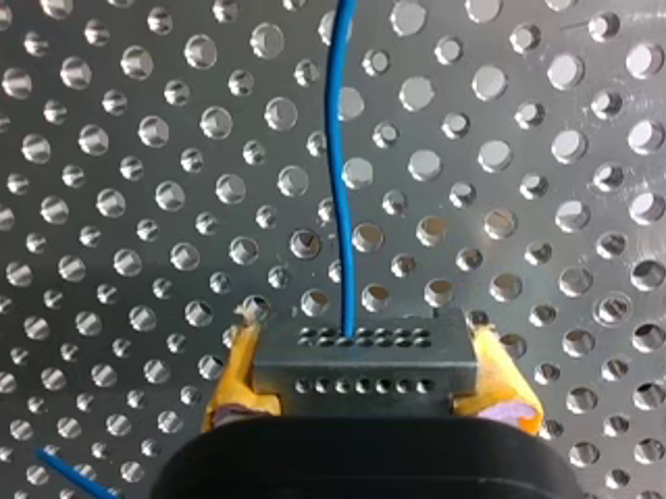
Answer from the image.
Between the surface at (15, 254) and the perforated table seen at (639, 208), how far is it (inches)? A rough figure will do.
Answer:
About 8 in.
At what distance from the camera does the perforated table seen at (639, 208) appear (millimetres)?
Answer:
Estimated at 177 mm.
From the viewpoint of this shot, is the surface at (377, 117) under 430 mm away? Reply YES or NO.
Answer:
YES
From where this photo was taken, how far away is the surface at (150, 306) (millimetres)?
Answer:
Depth: 212 mm.
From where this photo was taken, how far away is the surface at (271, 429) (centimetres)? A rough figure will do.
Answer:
It's roughly 8 cm from the lens.
